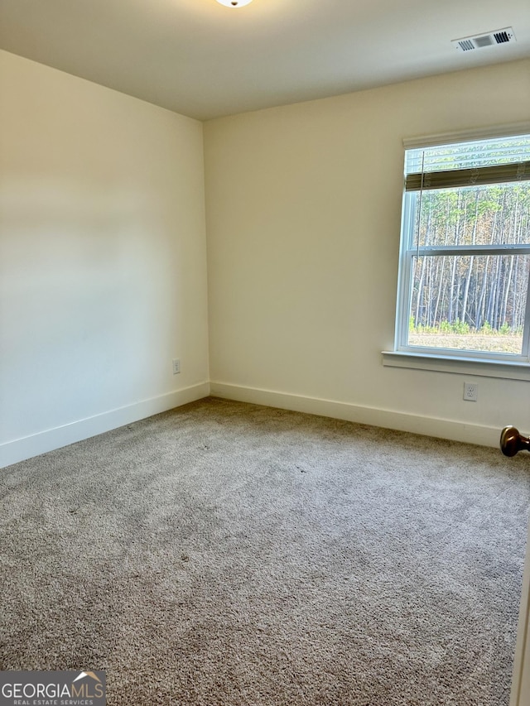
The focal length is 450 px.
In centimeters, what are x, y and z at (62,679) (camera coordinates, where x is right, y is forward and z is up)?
(-60, 133, -97)

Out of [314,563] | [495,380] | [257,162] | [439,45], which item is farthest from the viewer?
[257,162]

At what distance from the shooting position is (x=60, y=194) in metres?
2.89

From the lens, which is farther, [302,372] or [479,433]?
[302,372]

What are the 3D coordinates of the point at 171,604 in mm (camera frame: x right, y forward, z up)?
(-338, 1623, -912)

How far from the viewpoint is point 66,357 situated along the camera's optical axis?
304 centimetres

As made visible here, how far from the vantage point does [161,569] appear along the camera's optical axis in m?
1.82

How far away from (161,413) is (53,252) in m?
1.52

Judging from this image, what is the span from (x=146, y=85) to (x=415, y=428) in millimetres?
3048

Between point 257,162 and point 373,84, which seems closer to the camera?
point 373,84

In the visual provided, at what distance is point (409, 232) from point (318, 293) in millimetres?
803

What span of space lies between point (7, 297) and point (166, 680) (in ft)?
7.36

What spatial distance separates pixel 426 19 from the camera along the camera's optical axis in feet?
7.14

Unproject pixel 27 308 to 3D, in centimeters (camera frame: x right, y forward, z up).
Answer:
(-147, 278, 28)

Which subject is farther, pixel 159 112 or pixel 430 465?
pixel 159 112

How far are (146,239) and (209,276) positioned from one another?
75 cm

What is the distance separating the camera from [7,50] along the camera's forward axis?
250cm

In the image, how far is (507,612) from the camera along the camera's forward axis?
1.59 metres

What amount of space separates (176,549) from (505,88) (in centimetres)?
314

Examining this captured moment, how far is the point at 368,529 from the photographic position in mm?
2105

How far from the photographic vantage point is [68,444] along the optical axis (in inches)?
121

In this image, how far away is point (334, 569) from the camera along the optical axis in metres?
1.82

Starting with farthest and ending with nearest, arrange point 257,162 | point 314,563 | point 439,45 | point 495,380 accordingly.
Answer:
point 257,162 → point 495,380 → point 439,45 → point 314,563
